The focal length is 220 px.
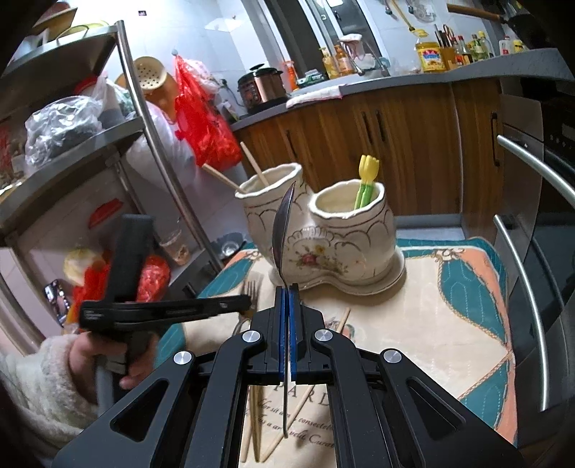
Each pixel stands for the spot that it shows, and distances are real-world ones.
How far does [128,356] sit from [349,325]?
229 mm

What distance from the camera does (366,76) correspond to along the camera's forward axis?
3.458ft

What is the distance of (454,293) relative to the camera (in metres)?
0.193

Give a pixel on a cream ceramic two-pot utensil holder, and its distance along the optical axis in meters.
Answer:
(323, 237), 0.220 meters

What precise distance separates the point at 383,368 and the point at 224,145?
1.082 m

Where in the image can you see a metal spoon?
(282, 230)

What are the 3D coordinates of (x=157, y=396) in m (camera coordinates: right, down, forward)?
(-0.043, 0.052, 0.050)

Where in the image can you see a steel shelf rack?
(108,143)

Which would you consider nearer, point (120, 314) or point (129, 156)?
point (120, 314)

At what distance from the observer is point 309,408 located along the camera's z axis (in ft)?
0.516

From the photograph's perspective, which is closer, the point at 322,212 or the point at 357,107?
the point at 322,212

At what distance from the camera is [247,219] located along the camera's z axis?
252mm

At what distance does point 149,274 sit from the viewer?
1.592ft

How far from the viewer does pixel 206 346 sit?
0.851 feet

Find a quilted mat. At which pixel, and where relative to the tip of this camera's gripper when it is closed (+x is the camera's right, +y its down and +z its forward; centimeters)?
(431, 324), offset (14.6, 5.2, 5.1)

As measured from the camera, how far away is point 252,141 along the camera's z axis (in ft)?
3.802

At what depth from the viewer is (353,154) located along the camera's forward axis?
0.982 meters

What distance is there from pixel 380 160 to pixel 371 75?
65.3 cm

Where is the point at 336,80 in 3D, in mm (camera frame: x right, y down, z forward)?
(332, -1080, 1211)

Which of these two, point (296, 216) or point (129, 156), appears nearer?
point (296, 216)

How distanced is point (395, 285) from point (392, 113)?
871mm
